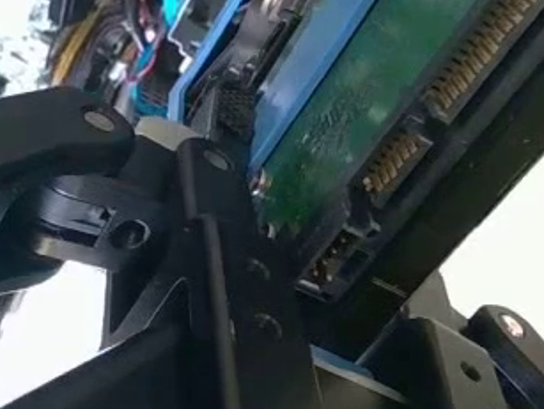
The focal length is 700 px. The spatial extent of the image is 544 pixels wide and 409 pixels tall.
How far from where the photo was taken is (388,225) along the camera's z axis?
0.105m

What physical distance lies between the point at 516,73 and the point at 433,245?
1.11 inches

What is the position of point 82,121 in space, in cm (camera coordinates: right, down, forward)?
(-2.8, -1.2, 10.4)

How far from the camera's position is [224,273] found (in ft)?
0.284

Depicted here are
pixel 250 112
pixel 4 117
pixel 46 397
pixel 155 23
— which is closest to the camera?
pixel 46 397

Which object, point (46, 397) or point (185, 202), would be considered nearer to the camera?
point (46, 397)

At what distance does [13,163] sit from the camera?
3.47 inches

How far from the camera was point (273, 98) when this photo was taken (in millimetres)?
142

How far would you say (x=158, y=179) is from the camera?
0.383ft

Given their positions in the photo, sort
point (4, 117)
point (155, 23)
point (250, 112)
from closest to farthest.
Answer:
point (4, 117)
point (250, 112)
point (155, 23)

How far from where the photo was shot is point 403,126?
0.102 meters

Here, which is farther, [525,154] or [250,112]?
[250,112]

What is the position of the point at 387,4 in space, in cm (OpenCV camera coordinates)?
(1.9, -3.4, 11.7)

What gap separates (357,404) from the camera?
9.1 cm

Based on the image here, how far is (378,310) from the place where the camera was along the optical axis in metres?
0.113

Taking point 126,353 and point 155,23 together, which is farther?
point 155,23

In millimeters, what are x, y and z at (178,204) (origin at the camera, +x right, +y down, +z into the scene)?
(-15, 0, 108)

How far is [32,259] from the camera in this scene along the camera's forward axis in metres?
0.103

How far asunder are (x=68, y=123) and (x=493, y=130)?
6.0 centimetres

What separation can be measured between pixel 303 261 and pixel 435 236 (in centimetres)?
2.1

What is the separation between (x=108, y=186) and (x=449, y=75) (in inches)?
2.11

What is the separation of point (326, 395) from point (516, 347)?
0.132 ft
